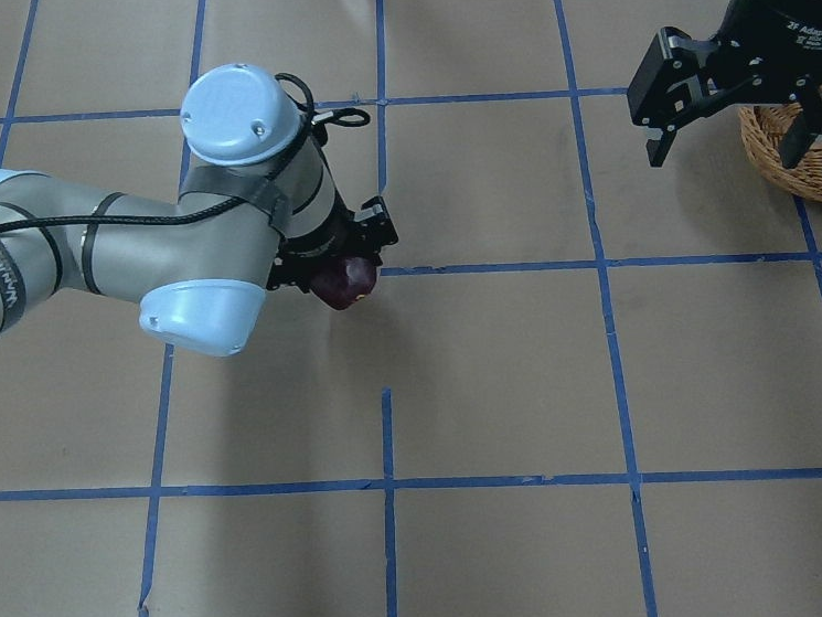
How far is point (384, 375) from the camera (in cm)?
83.3
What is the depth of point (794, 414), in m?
0.795
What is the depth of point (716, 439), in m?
0.786
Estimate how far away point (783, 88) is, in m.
0.469
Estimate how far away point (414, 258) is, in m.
0.889
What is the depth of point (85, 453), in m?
0.818
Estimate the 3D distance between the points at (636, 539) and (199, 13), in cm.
85.0
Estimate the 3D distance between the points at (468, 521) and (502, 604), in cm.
8.1
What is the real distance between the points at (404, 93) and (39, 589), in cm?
69.9
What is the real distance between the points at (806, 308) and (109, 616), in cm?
78.8
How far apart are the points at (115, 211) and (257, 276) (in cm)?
10.6
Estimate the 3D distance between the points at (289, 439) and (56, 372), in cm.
27.8
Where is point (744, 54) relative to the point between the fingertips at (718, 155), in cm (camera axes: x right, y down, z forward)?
-2.9, -4.2, -9.5
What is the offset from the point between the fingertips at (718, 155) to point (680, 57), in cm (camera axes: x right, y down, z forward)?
-6.4, -4.2, -9.0
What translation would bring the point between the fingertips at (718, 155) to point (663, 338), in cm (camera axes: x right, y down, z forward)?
7.2, 15.0, 28.9
